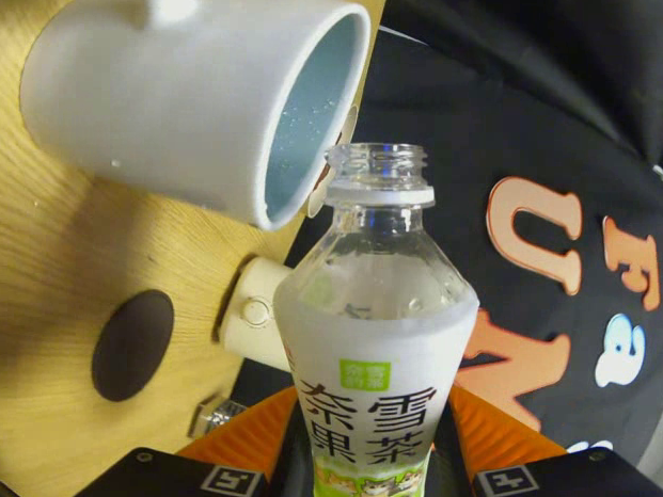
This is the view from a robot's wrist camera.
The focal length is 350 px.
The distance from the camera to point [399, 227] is 8.9 cm.
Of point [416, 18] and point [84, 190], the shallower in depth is point [84, 190].
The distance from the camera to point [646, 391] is 56.3 cm.
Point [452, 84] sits 70.4 cm from the camera.
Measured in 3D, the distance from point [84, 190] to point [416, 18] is 81.3 cm.
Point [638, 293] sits 62.6 cm from the camera.
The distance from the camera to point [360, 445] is 9.7 cm.
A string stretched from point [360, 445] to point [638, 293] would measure 93.1 cm.
